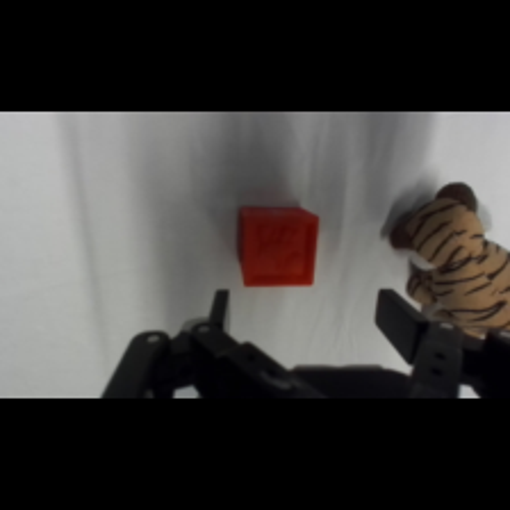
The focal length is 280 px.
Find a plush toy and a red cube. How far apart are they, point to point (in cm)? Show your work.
Plush toy: pixel (467, 278), depth ≈ 21.3 cm
Red cube: pixel (276, 247), depth ≈ 19.8 cm
Offset in the image plane ≈ 15.1 cm
Depth offset = 21.3 - 19.8 = 1.5 cm
Straight-line distance = sqrt(offset in the image plane^2 + depth offset^2) = sqrt(15.1^2 + 1.5^2) = 15.2 cm
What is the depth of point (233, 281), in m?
0.263
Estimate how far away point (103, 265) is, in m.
0.249
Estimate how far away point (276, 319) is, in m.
0.277
